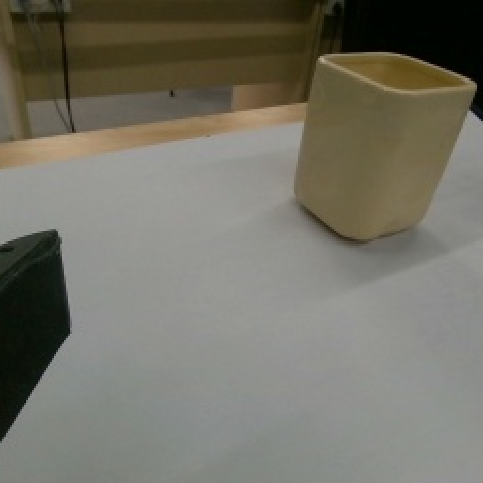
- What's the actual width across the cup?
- roughly 9.8 centimeters
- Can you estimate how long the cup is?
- roughly 14.0 centimeters
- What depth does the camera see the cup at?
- roughly 25.0 centimeters
